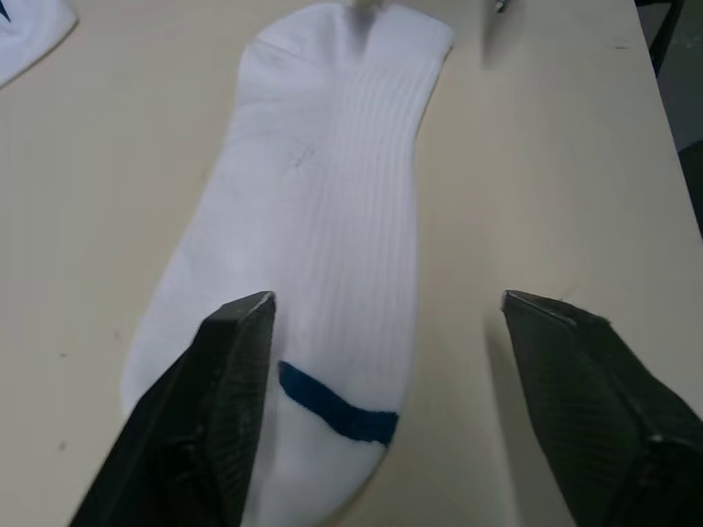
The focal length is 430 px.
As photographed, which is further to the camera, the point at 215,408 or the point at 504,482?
the point at 504,482

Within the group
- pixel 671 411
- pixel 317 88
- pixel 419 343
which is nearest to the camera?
pixel 671 411

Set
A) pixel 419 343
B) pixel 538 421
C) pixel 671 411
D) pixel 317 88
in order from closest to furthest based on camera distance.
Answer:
pixel 671 411 < pixel 538 421 < pixel 419 343 < pixel 317 88

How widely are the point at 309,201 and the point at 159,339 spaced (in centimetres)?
6.9

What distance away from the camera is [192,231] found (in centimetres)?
16.7

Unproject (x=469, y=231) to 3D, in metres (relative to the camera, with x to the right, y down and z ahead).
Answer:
(0.038, -0.010, 0.142)

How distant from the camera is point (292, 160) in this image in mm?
175

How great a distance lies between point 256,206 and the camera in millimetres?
164

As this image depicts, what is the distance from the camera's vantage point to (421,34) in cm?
20.8

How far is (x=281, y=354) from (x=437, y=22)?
0.593ft

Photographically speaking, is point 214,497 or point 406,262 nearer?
point 214,497

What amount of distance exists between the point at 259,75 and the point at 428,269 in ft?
0.440

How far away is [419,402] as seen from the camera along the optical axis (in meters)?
0.115

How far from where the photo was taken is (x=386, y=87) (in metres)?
0.192

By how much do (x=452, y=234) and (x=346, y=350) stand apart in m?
0.052

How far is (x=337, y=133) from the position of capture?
0.179 m

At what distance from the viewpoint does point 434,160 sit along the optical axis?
0.538ft

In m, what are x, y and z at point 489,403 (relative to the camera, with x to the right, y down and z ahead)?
(0.035, 0.037, 0.113)

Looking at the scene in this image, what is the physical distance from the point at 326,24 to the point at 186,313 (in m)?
0.156

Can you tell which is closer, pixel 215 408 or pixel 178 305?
pixel 215 408

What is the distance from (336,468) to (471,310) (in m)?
0.057

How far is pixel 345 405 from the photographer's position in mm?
113

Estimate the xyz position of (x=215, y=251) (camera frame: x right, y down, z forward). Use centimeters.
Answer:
(-4.9, -0.3, 15.6)
